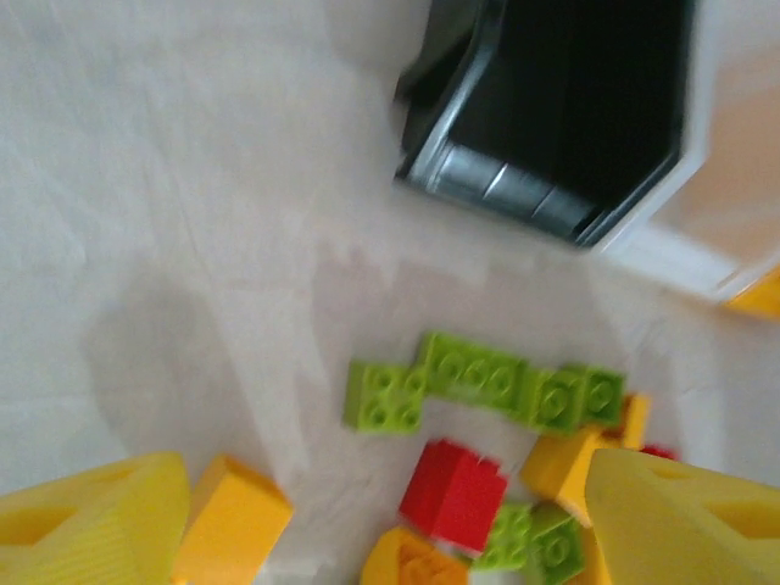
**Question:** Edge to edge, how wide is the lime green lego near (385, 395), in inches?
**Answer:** 1.4 inches

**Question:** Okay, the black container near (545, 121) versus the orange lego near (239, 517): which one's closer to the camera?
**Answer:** the orange lego

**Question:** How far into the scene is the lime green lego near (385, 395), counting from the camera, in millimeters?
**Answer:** 218 millimeters

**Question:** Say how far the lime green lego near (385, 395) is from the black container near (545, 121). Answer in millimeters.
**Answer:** 193 millimeters

